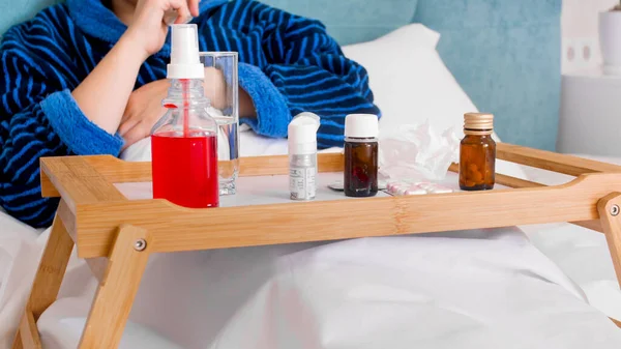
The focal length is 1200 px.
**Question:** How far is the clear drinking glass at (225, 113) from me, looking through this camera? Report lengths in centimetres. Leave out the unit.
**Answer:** 128.1

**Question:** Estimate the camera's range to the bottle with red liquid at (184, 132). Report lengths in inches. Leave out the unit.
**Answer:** 45.8

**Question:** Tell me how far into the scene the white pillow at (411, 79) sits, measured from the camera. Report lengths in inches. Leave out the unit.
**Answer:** 76.9

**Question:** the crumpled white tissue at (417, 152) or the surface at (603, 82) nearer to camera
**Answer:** crumpled white tissue at (417, 152)

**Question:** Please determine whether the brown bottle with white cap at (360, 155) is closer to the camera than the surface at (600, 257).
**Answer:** Yep.

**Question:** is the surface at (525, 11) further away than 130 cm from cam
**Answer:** Yep.

